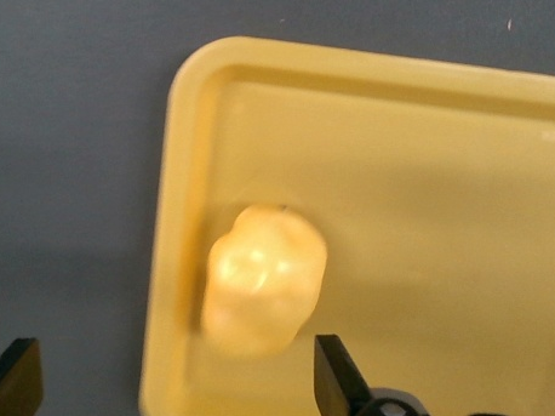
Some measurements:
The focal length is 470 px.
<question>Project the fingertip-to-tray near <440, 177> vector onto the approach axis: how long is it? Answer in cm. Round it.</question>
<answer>13 centimetres or so.</answer>
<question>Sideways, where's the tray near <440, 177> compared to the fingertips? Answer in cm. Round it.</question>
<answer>15 centimetres right or so.</answer>
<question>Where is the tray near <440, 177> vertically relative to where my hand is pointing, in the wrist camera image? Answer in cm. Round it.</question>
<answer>Roughly 6 centimetres up.</answer>
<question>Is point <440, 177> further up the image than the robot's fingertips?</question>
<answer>Yes.</answer>
